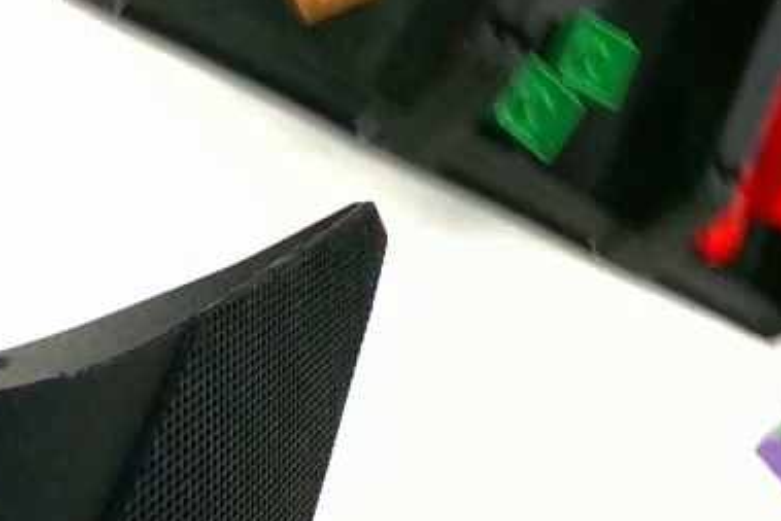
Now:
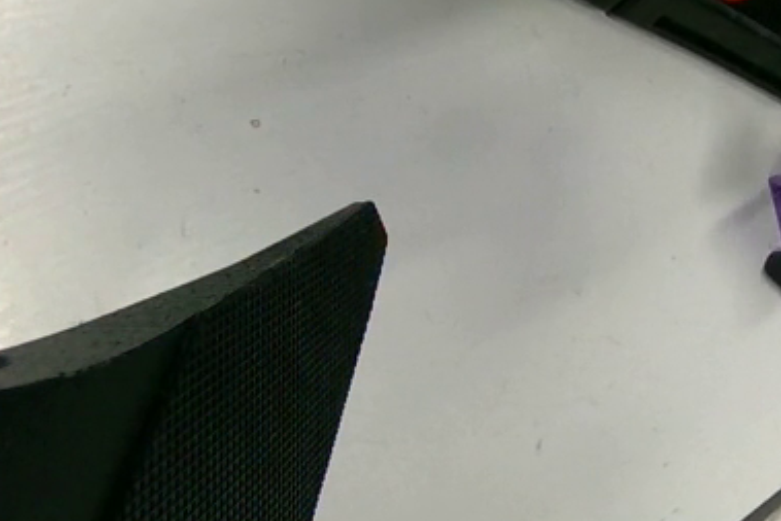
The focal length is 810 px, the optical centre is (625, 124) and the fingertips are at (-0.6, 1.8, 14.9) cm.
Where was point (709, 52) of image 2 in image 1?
[696, 299]
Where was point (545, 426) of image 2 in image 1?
out of view
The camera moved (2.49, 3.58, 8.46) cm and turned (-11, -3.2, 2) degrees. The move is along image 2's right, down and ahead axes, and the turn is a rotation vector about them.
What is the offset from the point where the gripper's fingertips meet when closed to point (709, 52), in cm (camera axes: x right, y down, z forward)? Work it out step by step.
Same point in image 1: (696, 299)
Lens distortion: small
Without the rotation = (696, 299) rotated by (11, 3.2, -2) degrees = (743, 138)
Shift in y = 138 - 52 = 86 px
Pixels from centre = 138 - 124 = 14 px
Depth = (focal length · move down - pixels from centre · move ahead) / shift = (810 · 3.58 - 14 · 8.46) / 86 = (2899.8 - 118.44) / 86 = 2781.36 / 86 = 32.3 cm
Right of the camera = (x - centre x) · depth / focal length = (709 - 625) · 32.3 / 810 = 3.3 cm
Down from the camera = (y - centre y) · depth / focal length = (52 - 124) · 32.3 / 810 = -2.9 cm
From the fingertips = (right, down, depth) - fingertips = (3.3, -2.9, 32.3) - (-0.6, 1.8, 14.9) = (3.9, -4.7, 17.4) cm
Would the fingertips close on that exact spot? no
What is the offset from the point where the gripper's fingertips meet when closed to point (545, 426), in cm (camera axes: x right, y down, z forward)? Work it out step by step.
Same point in image 1: out of view, so can't triangulate
Depth ≈ 34.2 cm
Right of the camera ≈ -3.4 cm
Down from the camera ≈ 12.9 cm
From the fingertips = (right, down, depth) - fingertips = (-3.4, 12.9, 34.2) - (-0.6, 1.8, 14.9) = (-2.8, 11.1, 19.3) cm
Would the fingertips close on that exact spot? no
